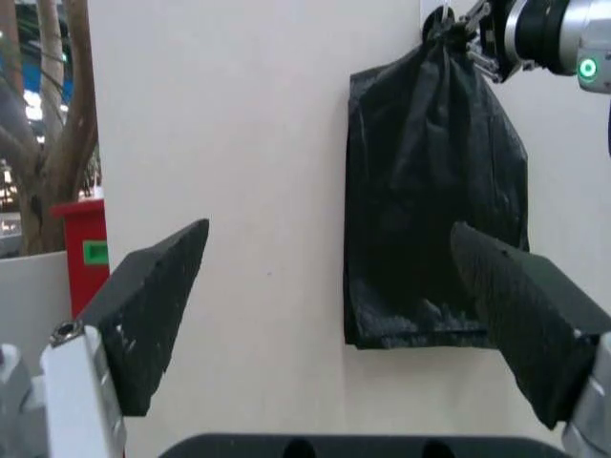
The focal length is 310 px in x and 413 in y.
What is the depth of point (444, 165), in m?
0.485
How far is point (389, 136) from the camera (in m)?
0.480
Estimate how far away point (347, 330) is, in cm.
51.9
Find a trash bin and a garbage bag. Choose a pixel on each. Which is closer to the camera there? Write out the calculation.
Trash bin: pixel (83, 217), depth ≈ 66.2 cm
Garbage bag: pixel (435, 155), depth ≈ 48.3 cm
Depths: 48.3 < 66.2
Closer to the camera: garbage bag
